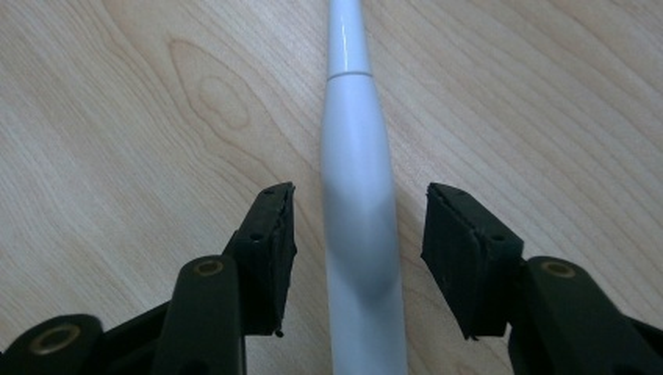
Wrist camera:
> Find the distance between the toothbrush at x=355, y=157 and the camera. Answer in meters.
around 0.110 m
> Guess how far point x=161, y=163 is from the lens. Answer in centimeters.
around 13.1 cm
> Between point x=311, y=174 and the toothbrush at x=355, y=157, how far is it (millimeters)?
around 25 mm
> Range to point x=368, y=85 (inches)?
around 4.5 in
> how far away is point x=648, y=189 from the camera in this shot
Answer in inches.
around 4.9 in
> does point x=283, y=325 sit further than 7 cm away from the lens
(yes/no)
yes
